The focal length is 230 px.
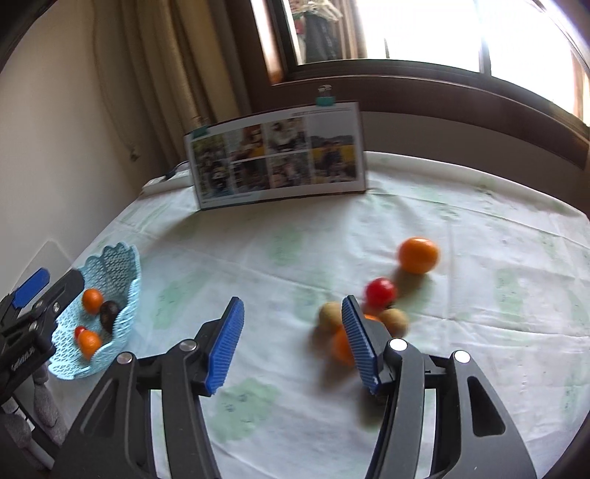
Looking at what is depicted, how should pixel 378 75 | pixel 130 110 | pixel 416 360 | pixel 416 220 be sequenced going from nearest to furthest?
pixel 416 360
pixel 416 220
pixel 378 75
pixel 130 110

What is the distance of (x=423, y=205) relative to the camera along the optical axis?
28.5 cm

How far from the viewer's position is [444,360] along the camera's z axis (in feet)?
0.215

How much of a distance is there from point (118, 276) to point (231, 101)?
68.5 centimetres

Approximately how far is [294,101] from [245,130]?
1.496ft

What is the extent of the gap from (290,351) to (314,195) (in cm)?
24.5

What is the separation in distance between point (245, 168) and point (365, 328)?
1.064ft

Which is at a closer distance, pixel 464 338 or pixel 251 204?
pixel 464 338

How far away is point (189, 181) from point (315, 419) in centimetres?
53.0

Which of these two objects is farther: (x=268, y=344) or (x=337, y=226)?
(x=337, y=226)

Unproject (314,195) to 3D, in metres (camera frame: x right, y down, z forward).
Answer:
(0.034, -0.076, 0.352)

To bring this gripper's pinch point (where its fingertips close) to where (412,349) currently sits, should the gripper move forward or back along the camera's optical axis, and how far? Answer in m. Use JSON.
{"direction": "back", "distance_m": 0.061}

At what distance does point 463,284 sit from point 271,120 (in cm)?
33.6

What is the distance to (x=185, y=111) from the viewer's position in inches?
24.87

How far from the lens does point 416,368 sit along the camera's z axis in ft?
0.193

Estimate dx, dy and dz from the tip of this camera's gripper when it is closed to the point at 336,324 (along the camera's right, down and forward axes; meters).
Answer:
(0.034, 0.029, 0.043)

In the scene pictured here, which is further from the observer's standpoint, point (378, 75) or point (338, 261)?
point (378, 75)

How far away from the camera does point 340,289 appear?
217mm

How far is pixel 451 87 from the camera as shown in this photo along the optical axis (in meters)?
0.396

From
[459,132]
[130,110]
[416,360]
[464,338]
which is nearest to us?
[416,360]

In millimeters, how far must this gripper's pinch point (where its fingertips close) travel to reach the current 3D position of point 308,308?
84

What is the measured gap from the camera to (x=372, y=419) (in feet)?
0.400

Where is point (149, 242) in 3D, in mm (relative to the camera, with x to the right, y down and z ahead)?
(-257, -1, 348)

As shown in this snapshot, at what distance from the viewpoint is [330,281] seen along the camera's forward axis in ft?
0.744

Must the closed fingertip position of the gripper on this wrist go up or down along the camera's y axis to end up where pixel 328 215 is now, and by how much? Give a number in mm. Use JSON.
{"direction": "up", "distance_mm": 75}

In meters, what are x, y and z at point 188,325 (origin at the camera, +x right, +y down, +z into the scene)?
(-0.111, 0.088, 0.212)

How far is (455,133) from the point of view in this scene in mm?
466
